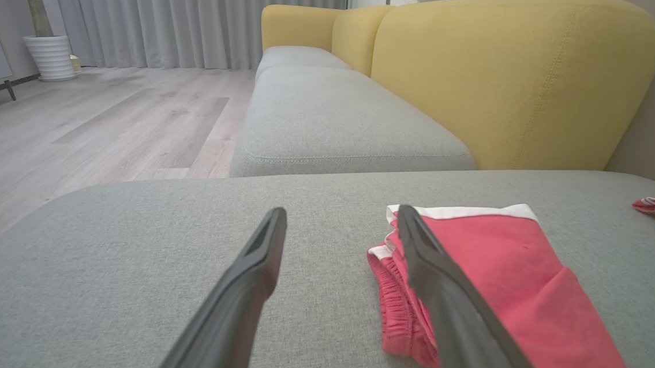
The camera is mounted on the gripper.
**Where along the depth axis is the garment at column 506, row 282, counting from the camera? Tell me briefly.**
The garment at column 506, row 282 sits 18.2cm from the camera.

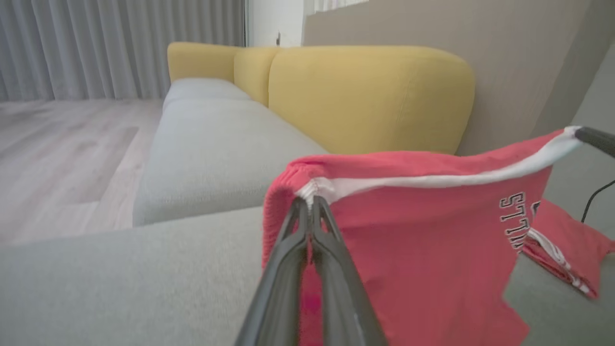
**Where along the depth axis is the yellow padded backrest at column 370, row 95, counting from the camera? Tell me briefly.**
The yellow padded backrest at column 370, row 95 sits 66.4cm from the camera.

